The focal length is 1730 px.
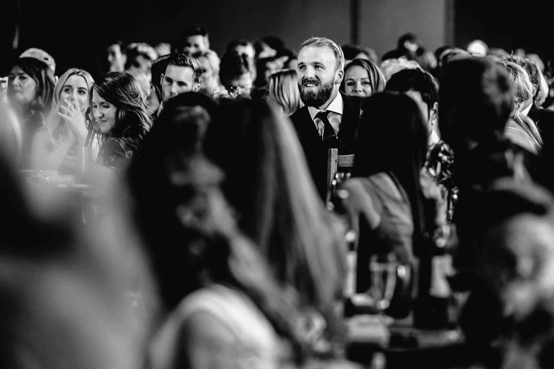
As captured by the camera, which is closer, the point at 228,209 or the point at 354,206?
the point at 228,209

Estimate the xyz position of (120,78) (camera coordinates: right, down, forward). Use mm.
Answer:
(-861, -582, 9514)

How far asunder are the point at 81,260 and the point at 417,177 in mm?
1562

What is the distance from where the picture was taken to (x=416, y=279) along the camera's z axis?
5.49m

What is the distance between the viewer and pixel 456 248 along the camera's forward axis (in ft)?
17.8

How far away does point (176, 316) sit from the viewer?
3639 millimetres

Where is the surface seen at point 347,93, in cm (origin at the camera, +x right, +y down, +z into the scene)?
(46, -59, 1116)

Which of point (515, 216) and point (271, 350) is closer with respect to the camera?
point (271, 350)

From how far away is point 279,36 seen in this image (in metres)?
21.5

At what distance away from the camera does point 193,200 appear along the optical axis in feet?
14.0

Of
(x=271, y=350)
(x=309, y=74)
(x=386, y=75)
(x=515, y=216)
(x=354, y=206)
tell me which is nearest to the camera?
(x=271, y=350)

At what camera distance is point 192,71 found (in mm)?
10509

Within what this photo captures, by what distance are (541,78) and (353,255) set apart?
6.49 meters

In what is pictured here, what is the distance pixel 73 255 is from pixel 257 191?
0.96m

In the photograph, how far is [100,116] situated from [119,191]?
5031mm

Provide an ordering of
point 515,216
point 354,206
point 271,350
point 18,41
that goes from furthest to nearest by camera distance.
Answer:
point 18,41 → point 354,206 → point 515,216 → point 271,350

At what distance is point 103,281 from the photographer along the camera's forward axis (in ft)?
16.0

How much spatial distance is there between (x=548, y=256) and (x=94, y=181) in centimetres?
400

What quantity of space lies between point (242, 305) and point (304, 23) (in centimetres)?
1813

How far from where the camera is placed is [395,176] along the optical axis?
243 inches

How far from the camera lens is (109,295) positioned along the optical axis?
4.77 metres

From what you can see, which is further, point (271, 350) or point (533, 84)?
point (533, 84)

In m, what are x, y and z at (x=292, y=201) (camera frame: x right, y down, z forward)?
(0.04, 0.04, 4.32)
